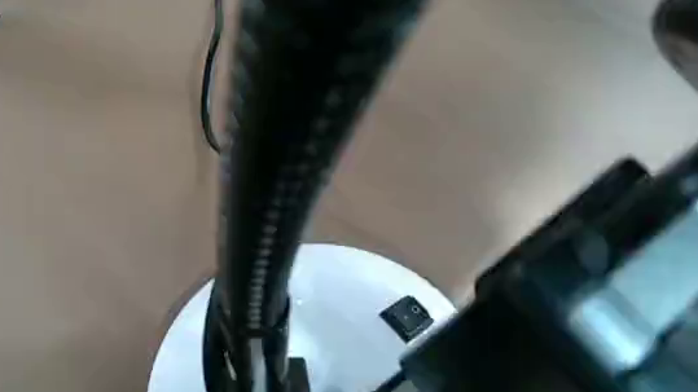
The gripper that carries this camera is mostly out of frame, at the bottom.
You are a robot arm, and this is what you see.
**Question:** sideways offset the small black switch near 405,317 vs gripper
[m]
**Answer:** 0.056m right

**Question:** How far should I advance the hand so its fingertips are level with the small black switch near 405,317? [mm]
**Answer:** 69mm

